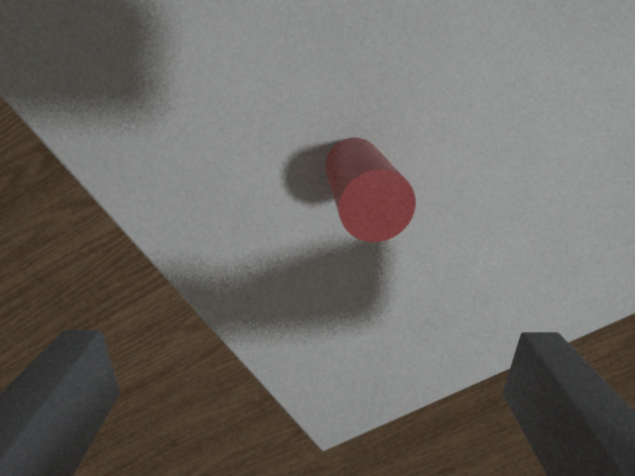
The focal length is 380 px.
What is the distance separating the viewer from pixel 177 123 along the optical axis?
13.0 cm

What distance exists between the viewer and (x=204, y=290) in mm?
159

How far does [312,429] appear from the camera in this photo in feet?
0.652

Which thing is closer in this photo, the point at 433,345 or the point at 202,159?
the point at 202,159

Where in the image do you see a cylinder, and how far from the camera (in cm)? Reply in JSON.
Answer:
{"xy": [368, 191], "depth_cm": 10.0}

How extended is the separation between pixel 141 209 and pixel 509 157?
138 millimetres

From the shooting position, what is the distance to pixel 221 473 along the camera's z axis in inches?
63.77

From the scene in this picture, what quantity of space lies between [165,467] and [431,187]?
185.6cm

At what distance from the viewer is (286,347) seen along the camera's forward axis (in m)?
0.175

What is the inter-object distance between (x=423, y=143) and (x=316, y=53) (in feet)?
0.159

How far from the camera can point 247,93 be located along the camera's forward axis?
128 millimetres

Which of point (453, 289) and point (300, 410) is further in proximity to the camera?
point (300, 410)

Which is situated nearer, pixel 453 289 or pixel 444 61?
pixel 444 61

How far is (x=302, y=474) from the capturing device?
65.19 inches

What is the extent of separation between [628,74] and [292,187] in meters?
0.123

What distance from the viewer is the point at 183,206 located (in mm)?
143

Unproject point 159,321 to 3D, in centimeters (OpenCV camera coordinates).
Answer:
(-52.5, 27.8, 127.2)

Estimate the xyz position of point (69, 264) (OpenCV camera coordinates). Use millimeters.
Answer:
(-750, 80, 1163)
